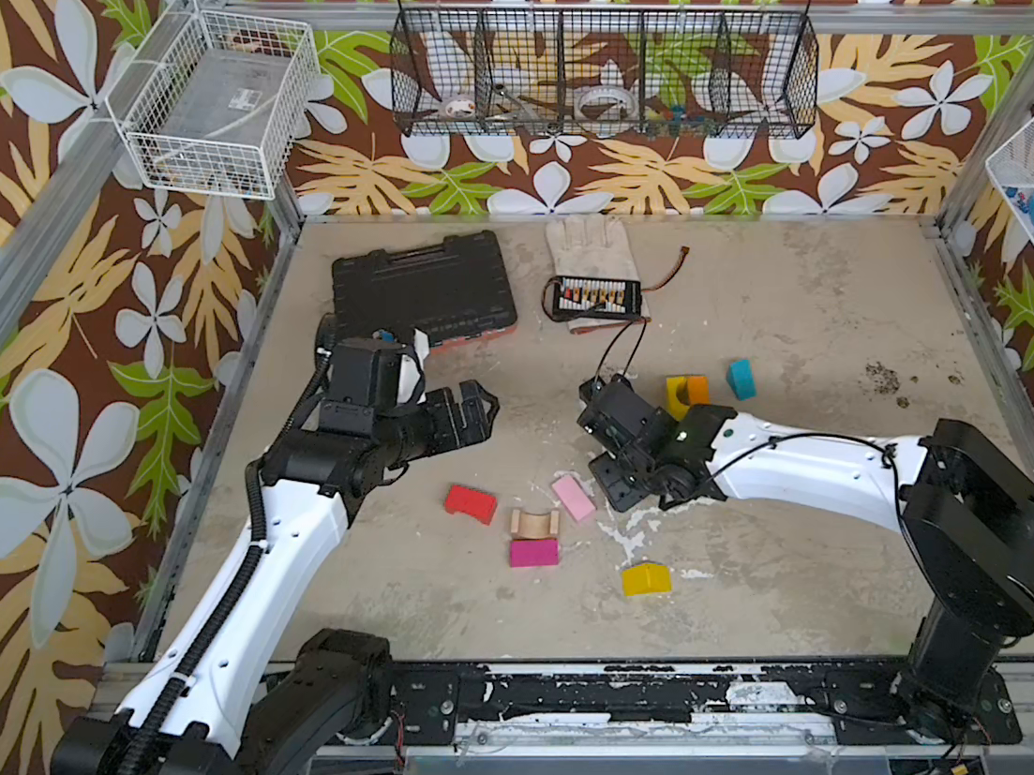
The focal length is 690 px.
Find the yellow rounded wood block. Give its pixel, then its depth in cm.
(636, 578), 83.9 cm
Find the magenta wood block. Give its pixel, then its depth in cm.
(525, 553), 86.2 cm
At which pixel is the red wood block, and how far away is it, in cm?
(464, 500), 88.0 cm
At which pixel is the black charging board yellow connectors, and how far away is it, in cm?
(581, 297), 107.8 cm
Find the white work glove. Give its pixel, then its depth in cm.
(579, 245), 116.8 cm
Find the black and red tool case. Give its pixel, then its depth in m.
(457, 290), 1.071 m
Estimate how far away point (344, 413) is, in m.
0.61
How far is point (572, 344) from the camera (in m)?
1.06
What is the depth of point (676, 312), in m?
1.10
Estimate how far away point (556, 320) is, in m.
1.07
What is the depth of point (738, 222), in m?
1.25
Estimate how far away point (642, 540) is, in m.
0.88
